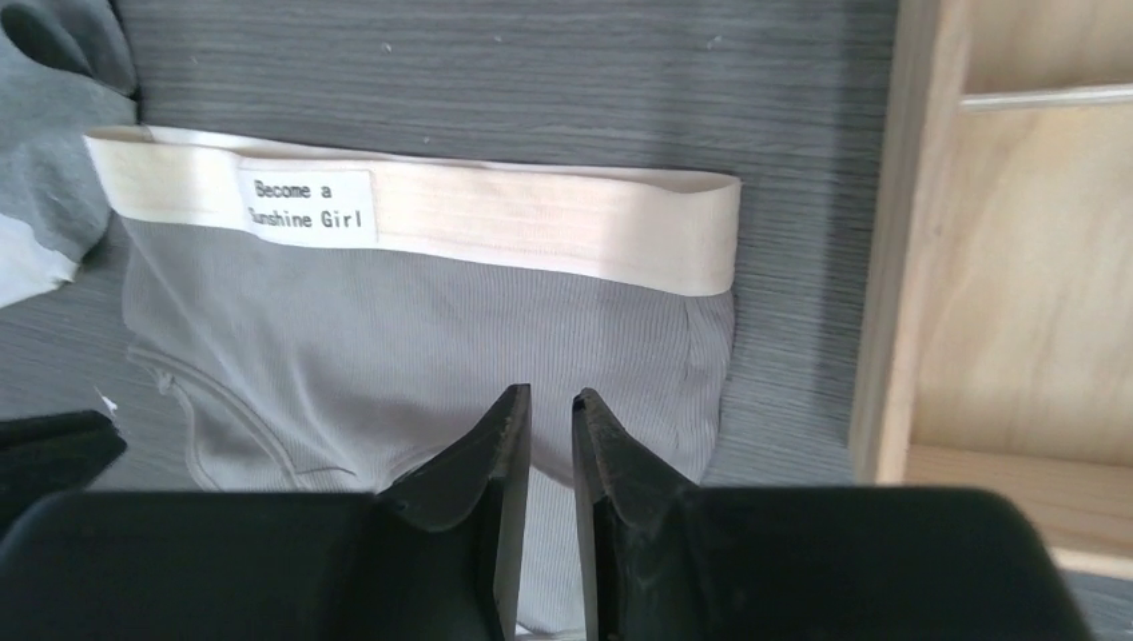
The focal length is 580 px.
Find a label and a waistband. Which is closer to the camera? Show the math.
Label: at (309, 207), depth ≈ 23.4 cm
Waistband: at (627, 226), depth ≈ 19.1 cm
Compare the depths: 19.1 < 23.4
Closer: waistband
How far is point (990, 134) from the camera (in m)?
0.159
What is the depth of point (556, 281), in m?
0.219
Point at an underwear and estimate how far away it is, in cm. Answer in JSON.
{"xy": [364, 286], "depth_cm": 24.9}
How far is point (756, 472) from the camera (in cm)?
21.8
